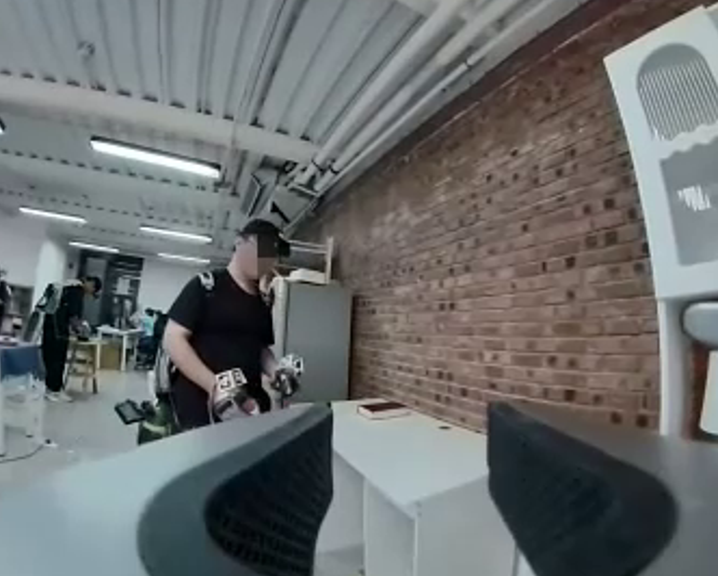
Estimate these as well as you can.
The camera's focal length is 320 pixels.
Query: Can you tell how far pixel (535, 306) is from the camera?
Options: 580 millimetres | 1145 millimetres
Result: 1145 millimetres
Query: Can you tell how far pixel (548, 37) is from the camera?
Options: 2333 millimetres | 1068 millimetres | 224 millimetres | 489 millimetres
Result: 1068 millimetres
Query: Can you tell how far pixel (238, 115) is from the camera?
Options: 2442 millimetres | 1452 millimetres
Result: 2442 millimetres
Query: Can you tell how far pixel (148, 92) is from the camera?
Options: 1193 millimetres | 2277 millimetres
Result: 2277 millimetres
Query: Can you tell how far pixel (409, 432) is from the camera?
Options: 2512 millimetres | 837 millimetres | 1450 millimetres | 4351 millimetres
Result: 1450 millimetres
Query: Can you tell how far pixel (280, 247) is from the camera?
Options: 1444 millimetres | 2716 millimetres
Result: 1444 millimetres
